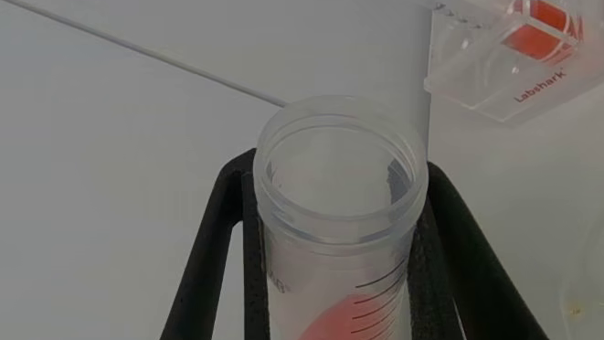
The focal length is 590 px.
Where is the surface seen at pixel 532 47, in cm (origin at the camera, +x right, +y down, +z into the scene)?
(12.9, -6.8, 33.8)

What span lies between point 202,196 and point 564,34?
9.52 inches

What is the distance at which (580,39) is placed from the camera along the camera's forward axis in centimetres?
34.0

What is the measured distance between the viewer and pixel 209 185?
1.332 ft

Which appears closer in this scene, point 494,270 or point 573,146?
point 494,270

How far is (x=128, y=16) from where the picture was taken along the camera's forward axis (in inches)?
16.50

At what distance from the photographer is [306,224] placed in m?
0.105

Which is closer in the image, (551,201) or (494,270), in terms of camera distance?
(494,270)

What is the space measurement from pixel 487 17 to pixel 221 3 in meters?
0.212

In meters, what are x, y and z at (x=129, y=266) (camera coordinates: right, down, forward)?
(-0.108, 0.061, 0.363)

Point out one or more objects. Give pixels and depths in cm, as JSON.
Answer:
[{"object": "held test tube", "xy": [340, 299], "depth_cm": 11.6}]

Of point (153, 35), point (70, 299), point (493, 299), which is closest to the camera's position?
point (493, 299)

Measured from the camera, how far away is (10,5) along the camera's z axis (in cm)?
38.4

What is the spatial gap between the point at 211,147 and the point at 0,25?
6.22 inches

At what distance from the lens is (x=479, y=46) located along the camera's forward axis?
34.2 cm

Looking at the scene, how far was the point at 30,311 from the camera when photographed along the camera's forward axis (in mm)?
330

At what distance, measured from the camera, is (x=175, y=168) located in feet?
1.307

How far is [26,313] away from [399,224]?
29.2 cm
